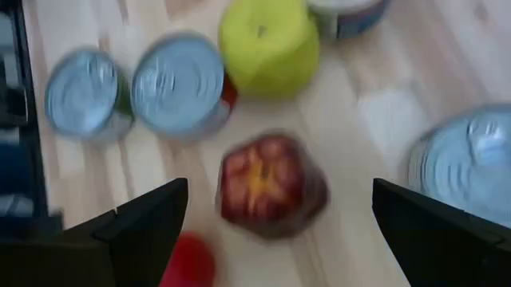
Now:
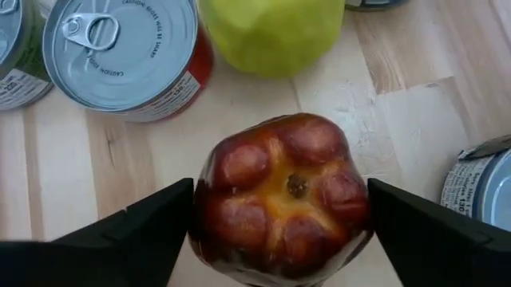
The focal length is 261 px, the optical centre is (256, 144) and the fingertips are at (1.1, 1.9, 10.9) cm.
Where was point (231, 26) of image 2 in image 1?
[244, 73]
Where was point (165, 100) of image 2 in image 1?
[208, 121]
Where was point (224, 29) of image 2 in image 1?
[240, 75]
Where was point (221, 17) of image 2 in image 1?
[238, 68]
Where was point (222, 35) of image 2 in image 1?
[240, 78]
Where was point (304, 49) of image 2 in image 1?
[292, 82]
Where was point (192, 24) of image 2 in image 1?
[220, 72]
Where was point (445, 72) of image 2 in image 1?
[406, 74]
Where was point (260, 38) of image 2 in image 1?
[262, 79]
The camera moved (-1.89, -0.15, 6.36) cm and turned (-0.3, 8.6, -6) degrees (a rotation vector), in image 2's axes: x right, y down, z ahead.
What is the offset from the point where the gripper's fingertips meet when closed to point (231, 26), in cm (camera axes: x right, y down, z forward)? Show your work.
Match in image 1: (244, 73)
Lens distortion: small
Without the rotation = (244, 73) rotated by (0.3, -8.6, 6) degrees = (212, 67)
Shift in y = 67 - 26 = 41 px
Pixels from centre = 67 - 144 = -77 px
Depth = (focal length * move down - pixels from centre * move ahead) / shift = (261 * (-0.15) - (-77) * 6.36) / 41 = (-39.15 - (-489.72)) / 41 = 450.57 / 41 = 11.0 cm
Right of the camera = (x - centre x) * depth / focal length = (231 - 256) * 11.0 / 261 = -1.1 cm
Down from the camera = (y - centre y) * depth / focal length = (26 - 144) * 11.0 / 261 = -5.0 cm
From the fingertips = (right, down, depth) - fingertips = (-1.1, -5.0, 11.0) - (1.1, 1.9, 10.9) = (-2.2, -6.9, 0.1) cm
Between the fingers? no
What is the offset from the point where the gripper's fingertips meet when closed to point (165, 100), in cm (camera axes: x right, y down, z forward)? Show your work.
Match in image 1: (208, 121)
Lens distortion: small, but the point shifts too little to triangulate reliably
Depth ≈ 13.7 cm
Right of the camera = (x - centre x) * depth / focal length = (165 - 256) * 13.7 / 261 = -4.8 cm
Down from the camera = (y - centre y) * depth / focal length = (100 - 144) * 13.7 / 261 = -2.3 cm
From the fingertips = (right, down, depth) - fingertips = (-4.8, -2.3, 13.7) - (1.1, 1.9, 10.9) = (-5.9, -4.2, 2.8) cm
Between the fingers? no
